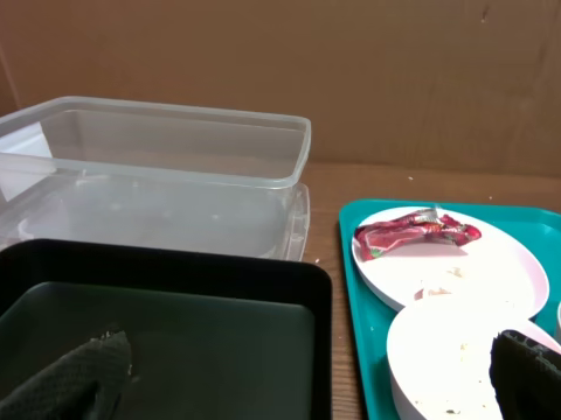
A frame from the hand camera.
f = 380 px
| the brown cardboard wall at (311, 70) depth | 53.6cm |
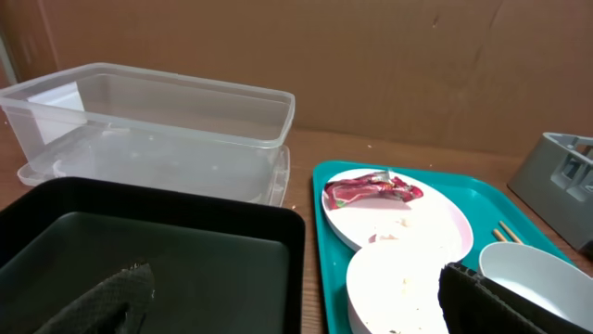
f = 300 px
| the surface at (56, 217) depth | 31.2cm |
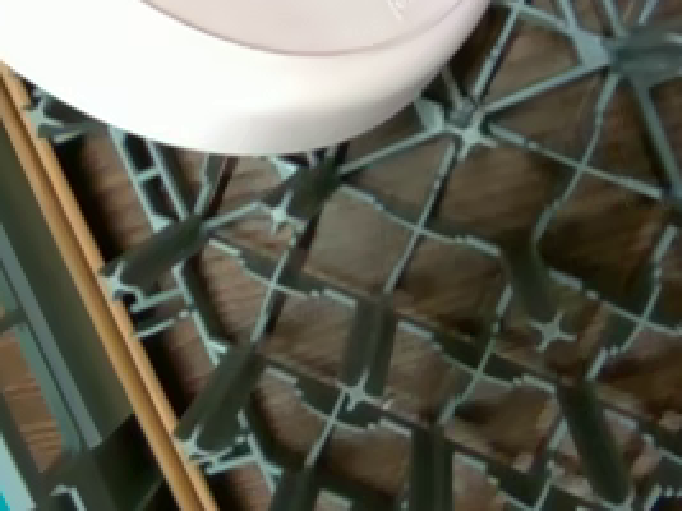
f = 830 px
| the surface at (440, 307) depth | 31.3cm |
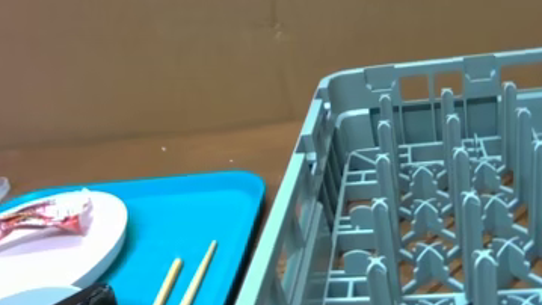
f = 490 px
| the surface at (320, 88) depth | 43.8cm |
